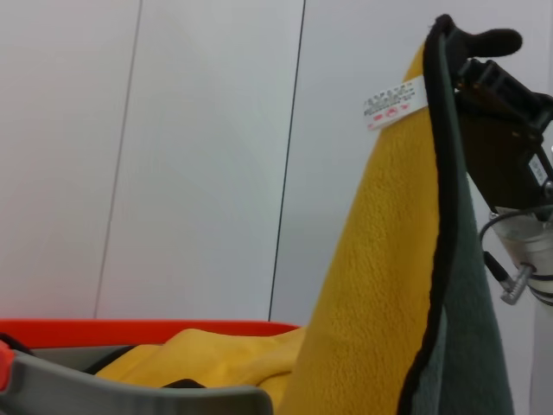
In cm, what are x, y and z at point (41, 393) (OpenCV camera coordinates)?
(-12.9, 10.3, 29.8)

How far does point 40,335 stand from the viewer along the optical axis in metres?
0.455

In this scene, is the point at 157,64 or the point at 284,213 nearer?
the point at 157,64

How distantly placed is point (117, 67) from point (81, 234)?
0.567 ft

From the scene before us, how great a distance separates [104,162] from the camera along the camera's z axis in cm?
52.8

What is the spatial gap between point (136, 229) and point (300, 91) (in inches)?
19.05

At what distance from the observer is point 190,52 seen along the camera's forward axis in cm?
65.4

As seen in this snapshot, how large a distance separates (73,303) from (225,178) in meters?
0.300

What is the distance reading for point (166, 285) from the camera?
2.051 ft

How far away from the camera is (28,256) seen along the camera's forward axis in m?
0.461

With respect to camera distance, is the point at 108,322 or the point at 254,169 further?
the point at 254,169

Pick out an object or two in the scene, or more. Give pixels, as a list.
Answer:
- yellow black-edged cloth [381,259]

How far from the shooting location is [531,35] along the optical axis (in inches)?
31.81

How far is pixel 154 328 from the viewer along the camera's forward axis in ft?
1.752

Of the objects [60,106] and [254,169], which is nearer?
[60,106]

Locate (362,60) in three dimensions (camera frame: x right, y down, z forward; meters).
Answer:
(0.158, -0.259, 0.913)

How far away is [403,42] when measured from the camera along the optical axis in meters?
0.890

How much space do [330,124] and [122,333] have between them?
0.546 metres
